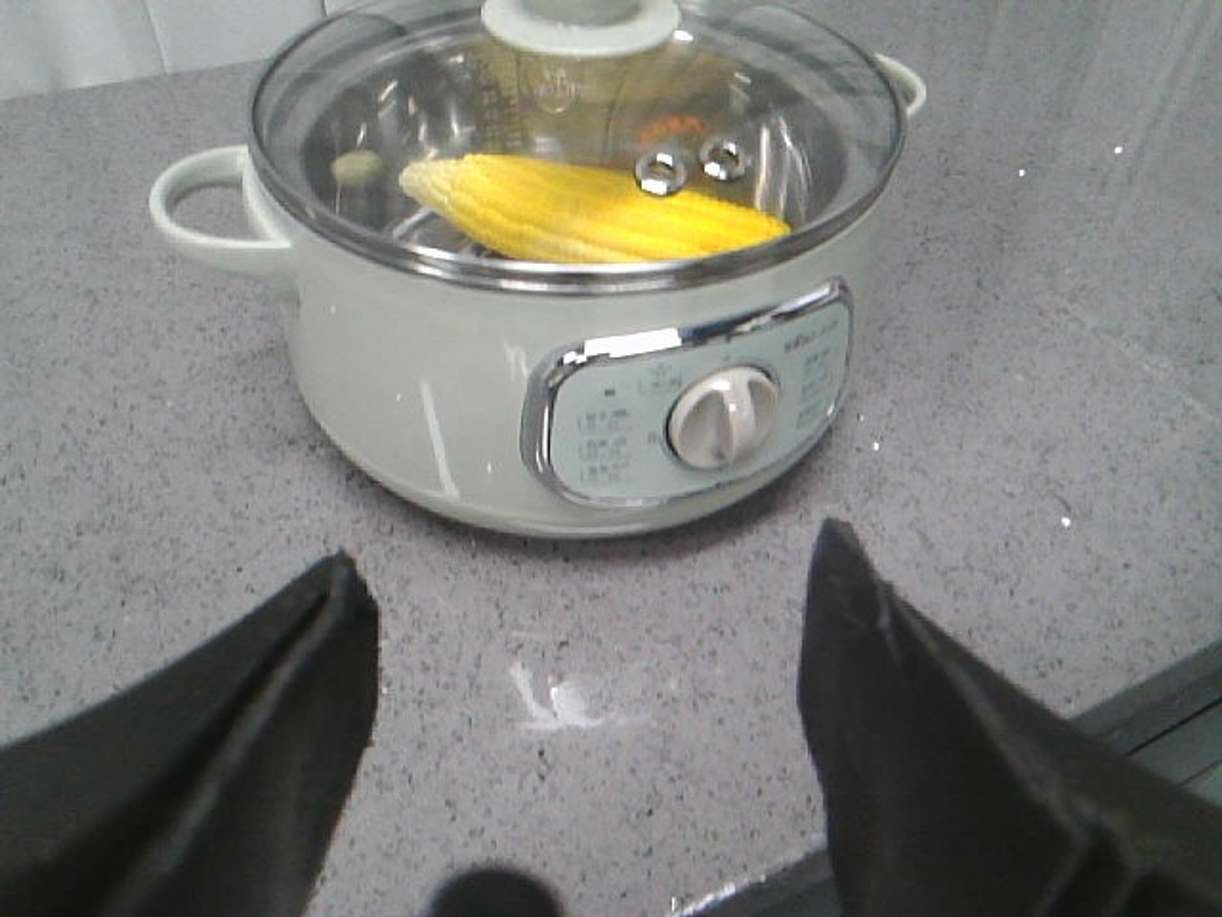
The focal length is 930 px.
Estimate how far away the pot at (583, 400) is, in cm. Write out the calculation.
Actual size ≈ 21.9 cm
Opposite edges: (220, 268), (869, 268)
Apparent size = 869 - 220 = 649 px
Distance from the camera = focal length · actual size / apparent size = 930 · 21.9 / 649 = 31.4 cm
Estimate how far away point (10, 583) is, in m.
0.35
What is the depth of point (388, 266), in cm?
28.1
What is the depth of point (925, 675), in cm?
8.9
